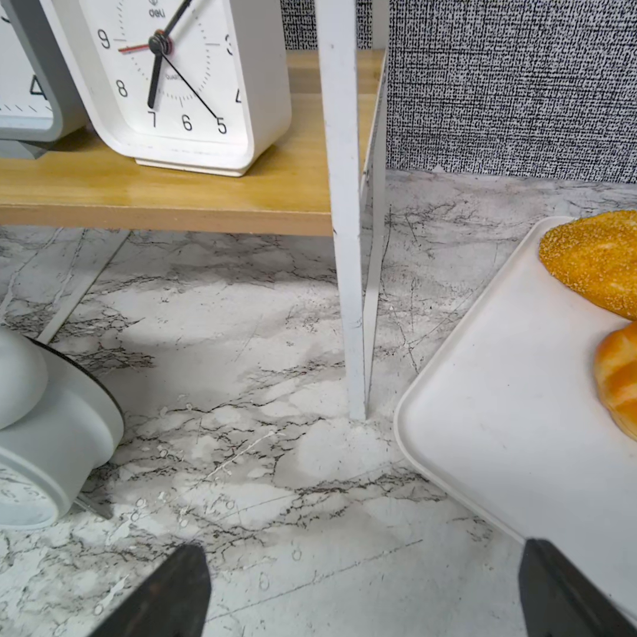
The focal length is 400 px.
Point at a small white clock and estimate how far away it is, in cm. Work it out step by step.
Location: (179, 67)
Edges: (78, 87), (289, 87)
Apparent size = 289 - 78 = 211 px
Real size ≈ 9.0 cm
Depth = focal length × real size / apparent size = 400 × 9.0 / 211 = 17.1 cm
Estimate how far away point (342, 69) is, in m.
0.124
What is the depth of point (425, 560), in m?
0.233
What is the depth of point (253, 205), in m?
0.172
